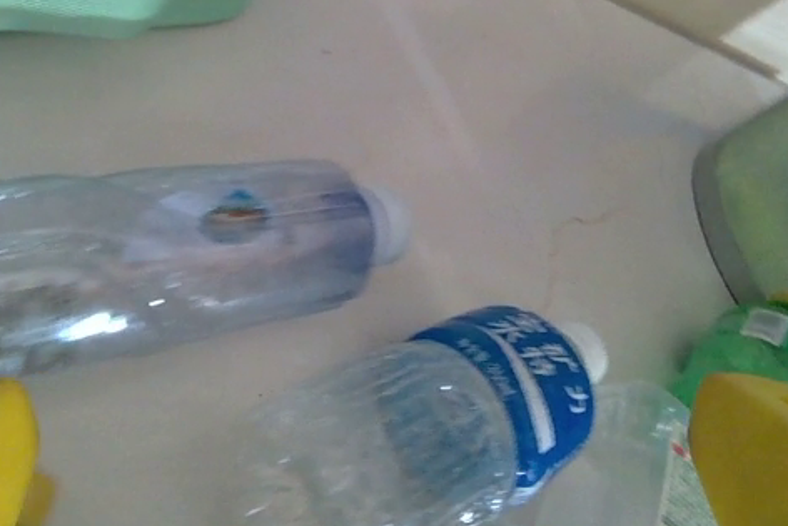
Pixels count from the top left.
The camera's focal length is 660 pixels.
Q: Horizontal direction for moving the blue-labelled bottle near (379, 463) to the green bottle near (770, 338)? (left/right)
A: Right.
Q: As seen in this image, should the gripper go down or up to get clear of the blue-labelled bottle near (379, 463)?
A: Up.
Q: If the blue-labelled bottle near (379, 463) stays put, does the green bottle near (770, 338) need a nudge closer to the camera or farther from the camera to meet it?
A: Closer.
